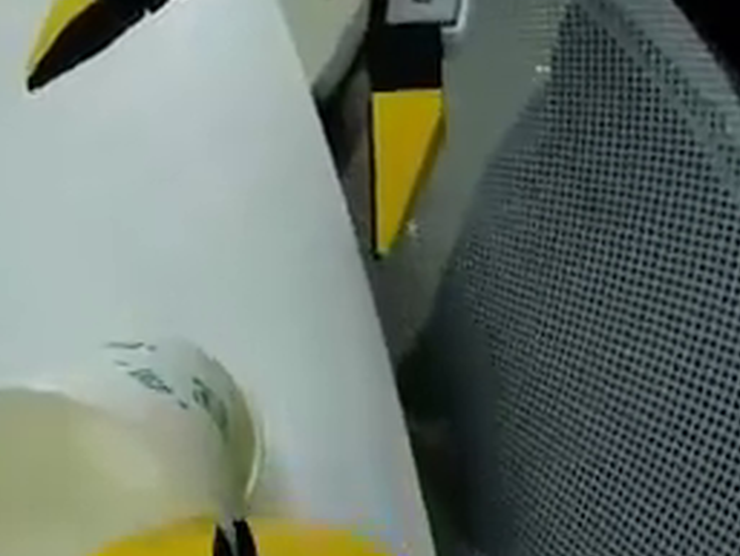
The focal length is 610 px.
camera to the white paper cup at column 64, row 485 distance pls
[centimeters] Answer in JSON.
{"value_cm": 9}
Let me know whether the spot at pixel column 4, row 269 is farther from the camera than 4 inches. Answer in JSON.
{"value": true}
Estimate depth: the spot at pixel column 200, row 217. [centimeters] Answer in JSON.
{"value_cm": 32}
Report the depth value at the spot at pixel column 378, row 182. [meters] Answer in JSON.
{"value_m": 0.18}
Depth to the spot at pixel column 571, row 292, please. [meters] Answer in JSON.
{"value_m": 0.28}
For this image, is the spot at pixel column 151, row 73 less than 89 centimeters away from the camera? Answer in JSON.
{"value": true}
